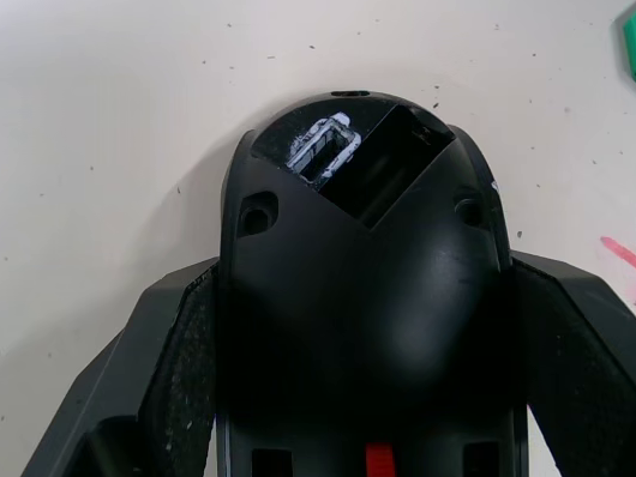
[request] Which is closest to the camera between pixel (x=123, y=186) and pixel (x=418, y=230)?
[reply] Pixel (x=418, y=230)
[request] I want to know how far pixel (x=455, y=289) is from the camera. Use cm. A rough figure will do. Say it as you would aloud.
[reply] Eight centimetres
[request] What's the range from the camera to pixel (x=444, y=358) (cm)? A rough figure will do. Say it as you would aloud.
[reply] Eight centimetres
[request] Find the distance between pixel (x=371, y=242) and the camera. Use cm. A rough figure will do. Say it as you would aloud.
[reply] Nine centimetres
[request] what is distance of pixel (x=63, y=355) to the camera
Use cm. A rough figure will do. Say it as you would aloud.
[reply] Ten centimetres
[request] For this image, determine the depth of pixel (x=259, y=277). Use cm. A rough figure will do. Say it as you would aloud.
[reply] Eight centimetres
